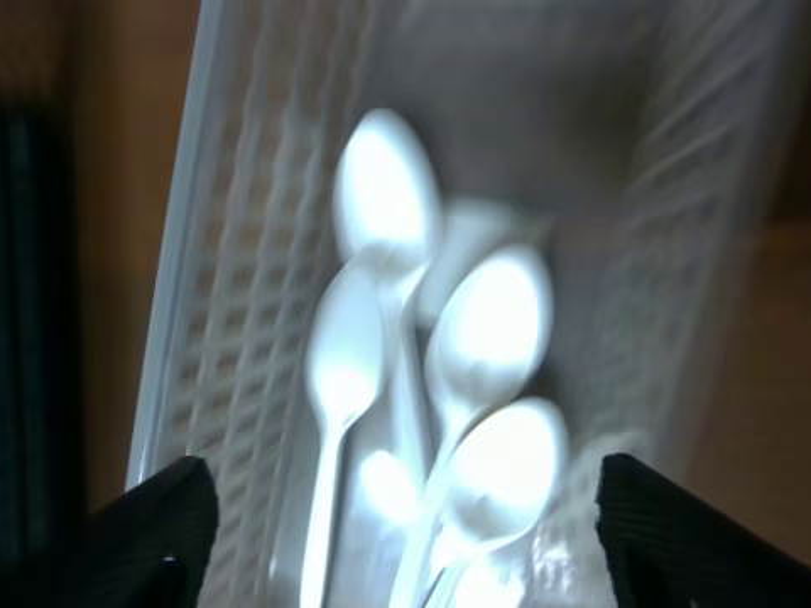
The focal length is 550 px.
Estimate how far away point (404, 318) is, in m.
0.205
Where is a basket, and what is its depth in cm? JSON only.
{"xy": [666, 78], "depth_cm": 18.9}
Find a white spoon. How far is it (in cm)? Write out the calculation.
Pixel: (386, 179)
Edge pixels: (379, 110), (403, 462)
Size in the image = √((403 - 379)² + (462 - 110)²) = 353 px
Real size ≈ 13.4 cm
Distance from the camera = focal length × real size / size in the image = 550 × 13.4 / 353 = 20.9 cm
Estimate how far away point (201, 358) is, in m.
0.244
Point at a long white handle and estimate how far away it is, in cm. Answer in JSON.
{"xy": [321, 521], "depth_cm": 22.4}
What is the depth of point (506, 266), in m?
0.187
